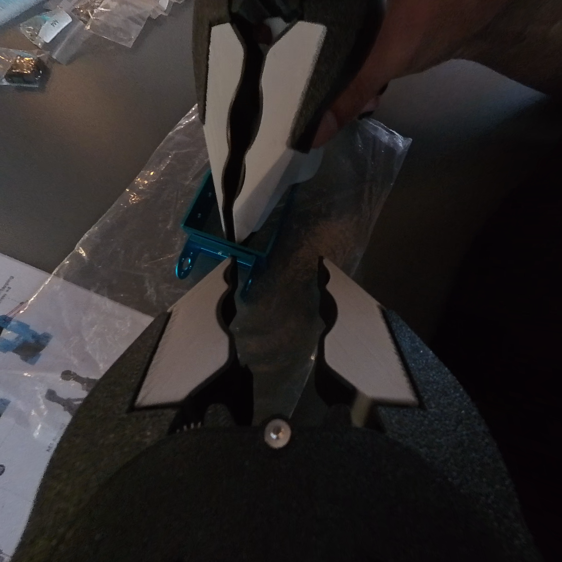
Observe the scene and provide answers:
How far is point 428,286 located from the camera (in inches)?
6.52

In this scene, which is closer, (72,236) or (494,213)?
(72,236)

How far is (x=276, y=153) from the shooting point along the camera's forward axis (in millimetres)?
107

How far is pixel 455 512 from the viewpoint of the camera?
41mm

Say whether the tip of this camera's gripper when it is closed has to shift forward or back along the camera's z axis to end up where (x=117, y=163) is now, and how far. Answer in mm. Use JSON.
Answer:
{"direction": "forward", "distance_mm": 27}

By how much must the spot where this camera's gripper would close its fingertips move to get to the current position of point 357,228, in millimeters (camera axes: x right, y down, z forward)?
(57, -24, 22)

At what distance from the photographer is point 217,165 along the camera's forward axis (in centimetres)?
12.7

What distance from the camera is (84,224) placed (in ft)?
0.543

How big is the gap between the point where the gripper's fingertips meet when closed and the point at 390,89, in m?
0.197

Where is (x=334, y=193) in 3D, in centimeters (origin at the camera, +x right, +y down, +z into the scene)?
(4.1, -6.8, 18.2)

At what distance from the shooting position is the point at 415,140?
0.653 ft

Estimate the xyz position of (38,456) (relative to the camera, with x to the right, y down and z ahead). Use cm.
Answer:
(-13.2, 9.6, 12.8)

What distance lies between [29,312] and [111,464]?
15.8 cm

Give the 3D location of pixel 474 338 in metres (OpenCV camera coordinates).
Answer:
(0.124, 0.037, 0.150)

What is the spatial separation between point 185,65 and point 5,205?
181 millimetres

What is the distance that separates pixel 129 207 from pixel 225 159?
9.4cm

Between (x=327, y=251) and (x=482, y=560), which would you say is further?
(x=327, y=251)

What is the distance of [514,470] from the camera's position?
13.0 centimetres

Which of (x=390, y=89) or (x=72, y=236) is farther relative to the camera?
(x=390, y=89)

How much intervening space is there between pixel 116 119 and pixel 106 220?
0.297 ft

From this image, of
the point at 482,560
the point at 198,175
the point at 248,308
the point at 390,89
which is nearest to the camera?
the point at 482,560

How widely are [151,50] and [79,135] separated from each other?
10.6 cm

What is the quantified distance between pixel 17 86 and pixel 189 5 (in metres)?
0.171

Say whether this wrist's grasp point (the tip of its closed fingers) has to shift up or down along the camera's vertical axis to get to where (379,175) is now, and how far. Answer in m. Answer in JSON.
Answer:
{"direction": "up", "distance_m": 0.070}

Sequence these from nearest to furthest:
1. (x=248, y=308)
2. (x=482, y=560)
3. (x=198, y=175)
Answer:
(x=482, y=560) < (x=248, y=308) < (x=198, y=175)

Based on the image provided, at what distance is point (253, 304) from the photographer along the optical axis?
15.6 centimetres

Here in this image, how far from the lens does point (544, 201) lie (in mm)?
175
